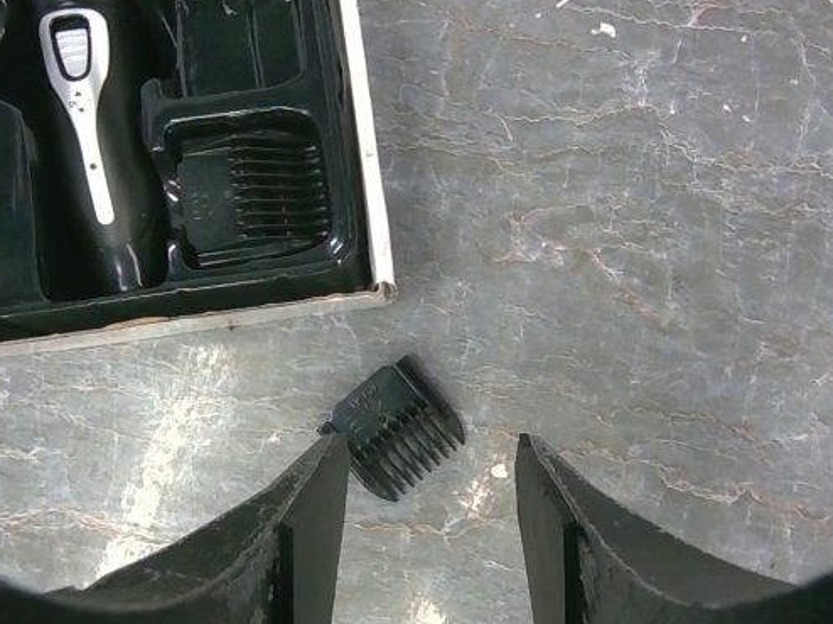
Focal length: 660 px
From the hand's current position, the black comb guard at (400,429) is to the left.
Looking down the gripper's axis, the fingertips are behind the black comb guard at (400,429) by 7.7 centimetres.
